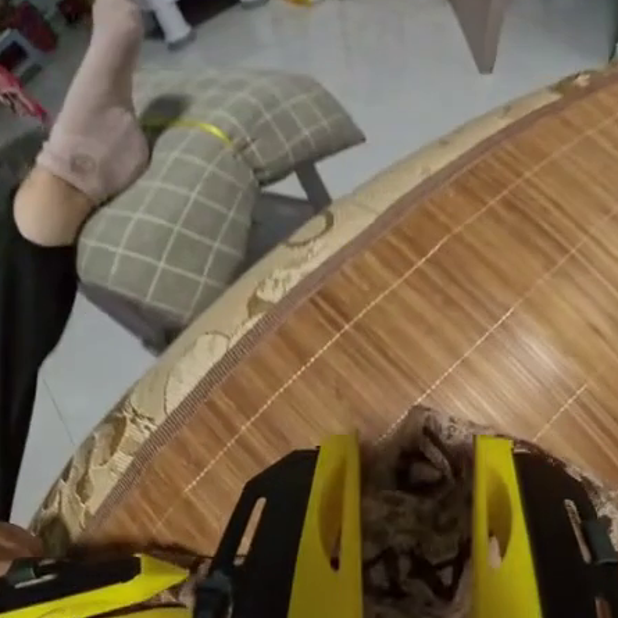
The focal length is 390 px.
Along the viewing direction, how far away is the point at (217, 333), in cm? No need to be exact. 29 cm.
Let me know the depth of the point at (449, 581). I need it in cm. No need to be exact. 17 cm.
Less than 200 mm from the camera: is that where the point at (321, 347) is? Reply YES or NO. NO.
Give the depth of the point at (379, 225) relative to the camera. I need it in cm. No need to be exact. 29 cm.
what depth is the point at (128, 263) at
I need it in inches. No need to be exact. 16 in.
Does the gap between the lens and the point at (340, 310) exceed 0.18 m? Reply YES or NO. YES.
